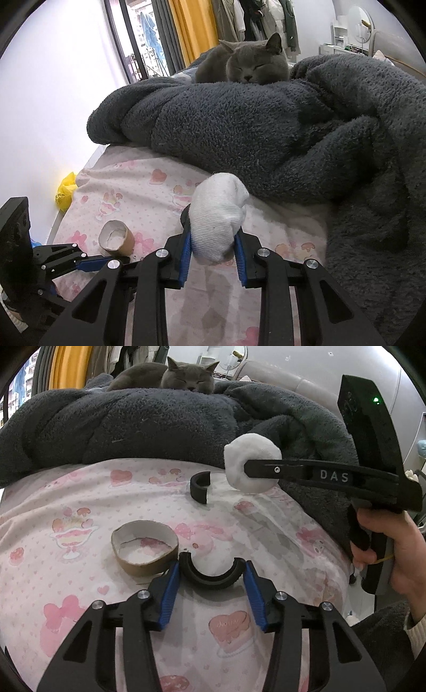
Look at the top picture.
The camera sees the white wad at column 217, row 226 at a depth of 3.6 in.
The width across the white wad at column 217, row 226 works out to 1.4 in.
